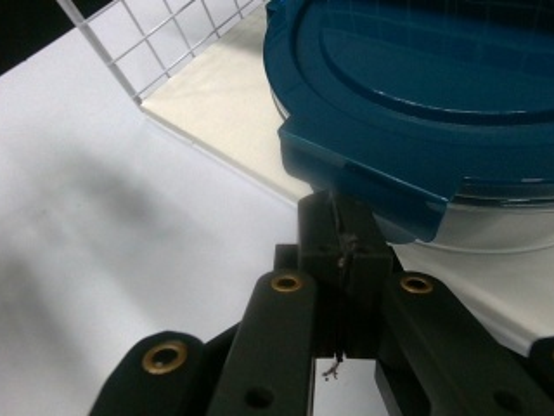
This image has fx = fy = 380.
Q: is the surface at <334, 290> more distant from the lens than the surface at <381, 82>
A: no
Q: is the surface at <437, 52> more distant from the lens than the surface at <350, 210>
A: yes
Q: is the surface at <487, 276> more distant from the lens than the surface at <42, 30>
A: no
Q: Find the distance between the surface at <347, 155> and the camera. In millimeters, please. Roughly is fine.
A: about 87 mm
